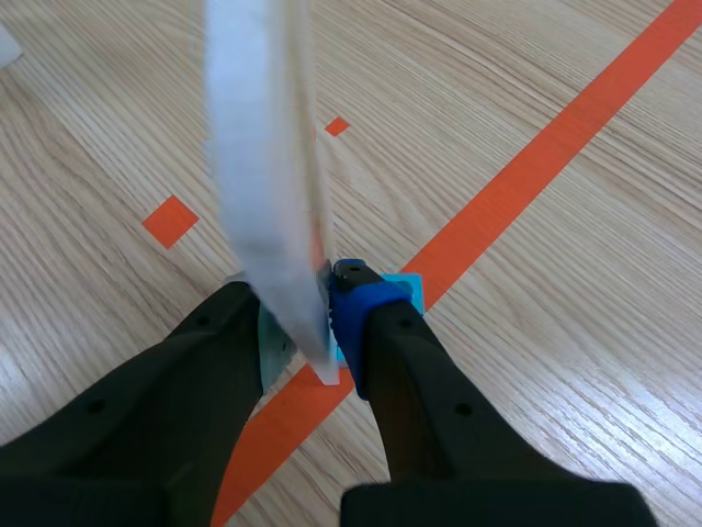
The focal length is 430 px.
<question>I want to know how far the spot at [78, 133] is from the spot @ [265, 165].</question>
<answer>Roughly 217 millimetres.</answer>
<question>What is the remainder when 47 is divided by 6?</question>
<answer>The remainder is 5.</answer>
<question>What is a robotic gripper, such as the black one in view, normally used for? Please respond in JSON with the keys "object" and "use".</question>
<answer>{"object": "robotic gripper", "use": "grasping and moving objects"}</answer>
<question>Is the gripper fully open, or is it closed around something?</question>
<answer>The gripper is closed around a white object.</answer>
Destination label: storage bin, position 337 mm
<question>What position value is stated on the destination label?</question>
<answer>337 mm</answer>
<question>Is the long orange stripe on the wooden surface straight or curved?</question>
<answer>The long orange stripe is straight.</answer>
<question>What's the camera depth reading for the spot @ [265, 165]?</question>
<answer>That's 62 millimetres.</answer>
